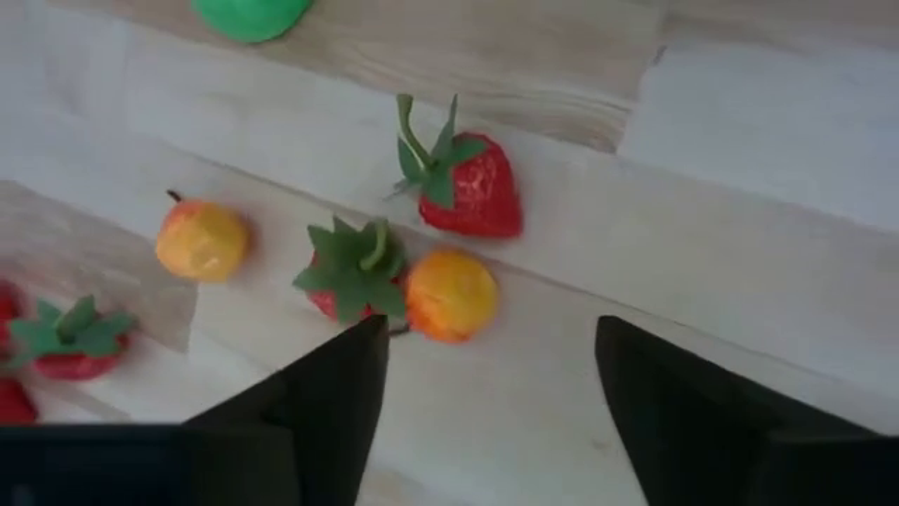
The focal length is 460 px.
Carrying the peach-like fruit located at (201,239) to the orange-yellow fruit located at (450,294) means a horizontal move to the right in the frame.
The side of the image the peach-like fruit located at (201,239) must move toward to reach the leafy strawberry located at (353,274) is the right.
